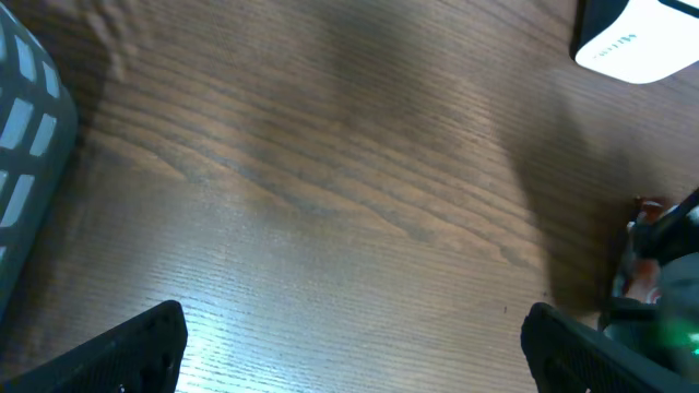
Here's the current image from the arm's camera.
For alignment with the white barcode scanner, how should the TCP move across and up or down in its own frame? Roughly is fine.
Right by 22 cm and up by 6 cm.
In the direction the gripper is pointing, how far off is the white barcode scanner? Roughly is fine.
23 cm.
